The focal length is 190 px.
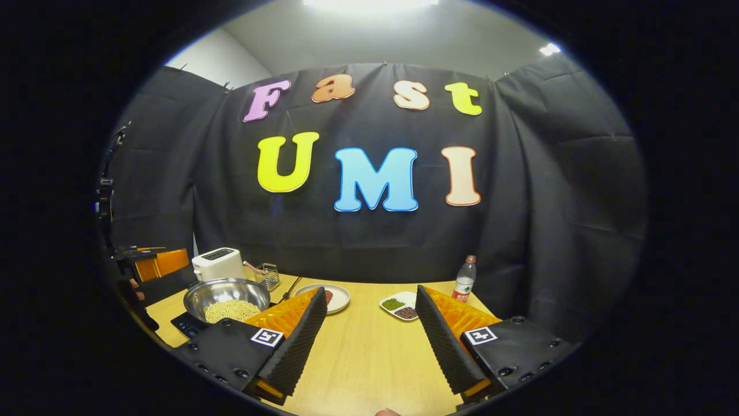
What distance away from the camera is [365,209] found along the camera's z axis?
2.607 ft

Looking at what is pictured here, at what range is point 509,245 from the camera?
0.692 metres

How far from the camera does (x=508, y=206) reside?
2.280ft

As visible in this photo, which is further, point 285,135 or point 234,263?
point 285,135

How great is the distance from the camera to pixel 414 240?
787 mm

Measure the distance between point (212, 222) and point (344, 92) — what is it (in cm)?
107.3

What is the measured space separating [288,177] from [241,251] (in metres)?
0.522

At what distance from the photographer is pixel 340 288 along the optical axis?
0.667 meters

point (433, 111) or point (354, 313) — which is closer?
point (354, 313)

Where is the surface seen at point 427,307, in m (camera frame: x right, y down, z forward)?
(0.041, 0.077, 0.113)

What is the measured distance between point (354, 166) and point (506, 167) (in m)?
0.726

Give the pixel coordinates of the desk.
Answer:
[369, 358]

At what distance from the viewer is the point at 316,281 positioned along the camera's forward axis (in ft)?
2.447

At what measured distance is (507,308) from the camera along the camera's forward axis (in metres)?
0.682

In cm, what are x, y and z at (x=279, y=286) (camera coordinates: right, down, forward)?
(-37.7, 34.8, 64.4)

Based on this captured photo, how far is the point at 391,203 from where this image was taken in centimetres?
78.2

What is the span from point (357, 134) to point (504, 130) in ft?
2.519

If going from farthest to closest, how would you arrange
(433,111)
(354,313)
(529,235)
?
(433,111) > (529,235) > (354,313)
